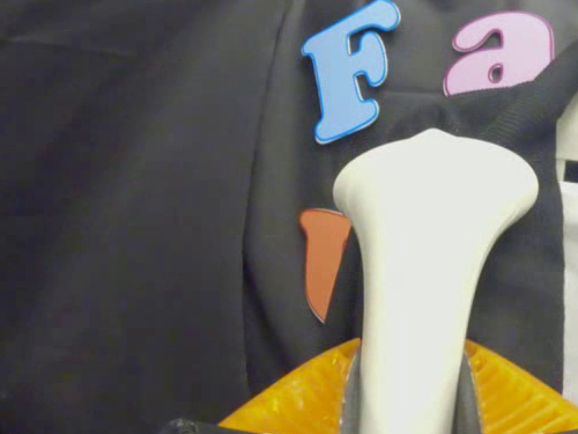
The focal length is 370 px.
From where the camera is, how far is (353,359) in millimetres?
125

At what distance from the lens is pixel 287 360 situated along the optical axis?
0.827m

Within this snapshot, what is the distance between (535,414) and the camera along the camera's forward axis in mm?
71

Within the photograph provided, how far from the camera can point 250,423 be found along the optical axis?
0.293 ft

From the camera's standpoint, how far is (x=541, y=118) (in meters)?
0.174

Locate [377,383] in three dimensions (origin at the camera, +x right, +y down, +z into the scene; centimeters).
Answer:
(2.4, 6.2, 10.7)

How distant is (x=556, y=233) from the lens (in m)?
0.168

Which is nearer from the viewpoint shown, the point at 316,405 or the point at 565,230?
the point at 316,405

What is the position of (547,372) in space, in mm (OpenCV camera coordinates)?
(131, 104, 151)

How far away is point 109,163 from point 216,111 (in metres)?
0.293

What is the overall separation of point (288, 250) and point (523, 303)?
0.699m

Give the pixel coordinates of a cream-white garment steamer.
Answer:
(421, 281)

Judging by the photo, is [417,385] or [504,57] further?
[504,57]

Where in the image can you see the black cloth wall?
[68, 177]

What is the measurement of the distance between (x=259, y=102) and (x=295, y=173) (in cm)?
23.1

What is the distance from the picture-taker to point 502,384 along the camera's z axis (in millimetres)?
92

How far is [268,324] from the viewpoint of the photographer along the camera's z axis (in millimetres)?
863

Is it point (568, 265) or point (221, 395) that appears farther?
point (221, 395)

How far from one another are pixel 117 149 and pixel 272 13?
0.578 metres
